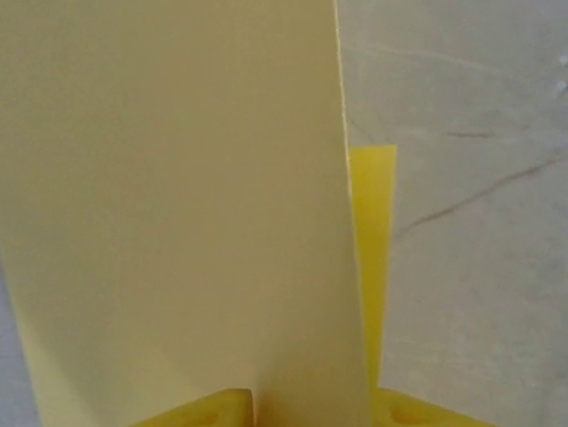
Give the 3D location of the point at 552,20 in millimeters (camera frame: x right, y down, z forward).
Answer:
(40, -28, 82)

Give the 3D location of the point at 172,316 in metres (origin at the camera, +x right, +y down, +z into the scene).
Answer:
(-0.022, 0.020, 0.112)

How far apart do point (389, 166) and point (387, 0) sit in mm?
27

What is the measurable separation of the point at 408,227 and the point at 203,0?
2.05 inches

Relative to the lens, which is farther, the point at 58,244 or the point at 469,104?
the point at 58,244

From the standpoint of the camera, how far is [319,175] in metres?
0.096

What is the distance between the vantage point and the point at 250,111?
3.84 inches

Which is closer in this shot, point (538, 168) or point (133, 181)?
point (538, 168)

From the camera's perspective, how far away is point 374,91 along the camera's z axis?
0.092m

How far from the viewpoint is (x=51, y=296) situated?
0.405ft

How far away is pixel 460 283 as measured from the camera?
9.4 cm

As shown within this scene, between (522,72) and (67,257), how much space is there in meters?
0.094

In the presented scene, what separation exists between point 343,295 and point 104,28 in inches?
2.59

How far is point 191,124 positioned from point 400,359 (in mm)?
56

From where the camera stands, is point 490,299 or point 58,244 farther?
point 58,244

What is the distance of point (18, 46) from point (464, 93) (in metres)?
0.087

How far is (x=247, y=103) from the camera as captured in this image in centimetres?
9.8

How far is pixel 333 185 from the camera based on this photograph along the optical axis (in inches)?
3.77

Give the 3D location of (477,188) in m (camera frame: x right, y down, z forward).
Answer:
(0.031, -0.004, 0.090)

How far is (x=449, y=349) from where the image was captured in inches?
3.80

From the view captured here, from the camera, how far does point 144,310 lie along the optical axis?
0.375 ft
